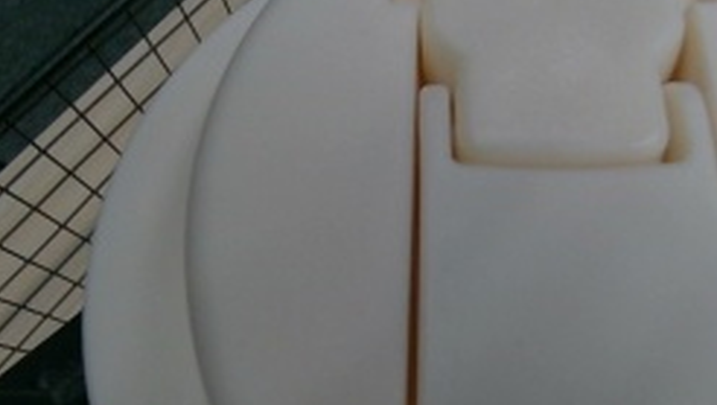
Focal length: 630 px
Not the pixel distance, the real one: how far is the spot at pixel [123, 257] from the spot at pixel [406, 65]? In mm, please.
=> ~38 mm
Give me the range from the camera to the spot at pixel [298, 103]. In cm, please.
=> ~7.1 cm
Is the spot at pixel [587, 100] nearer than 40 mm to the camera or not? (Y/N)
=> N
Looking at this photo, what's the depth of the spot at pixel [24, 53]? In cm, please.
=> ~117.1 cm
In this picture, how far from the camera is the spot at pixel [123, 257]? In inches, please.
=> ~2.9 in
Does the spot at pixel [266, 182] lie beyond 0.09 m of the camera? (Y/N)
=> N
